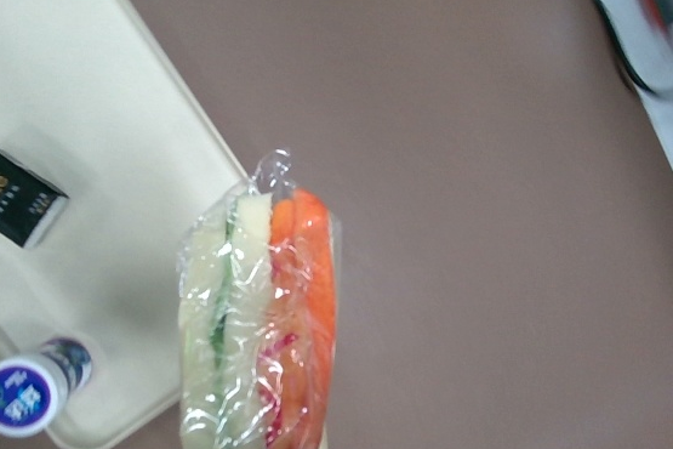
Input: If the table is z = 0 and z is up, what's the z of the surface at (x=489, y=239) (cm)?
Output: 0.0 cm
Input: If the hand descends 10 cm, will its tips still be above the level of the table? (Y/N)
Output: Y
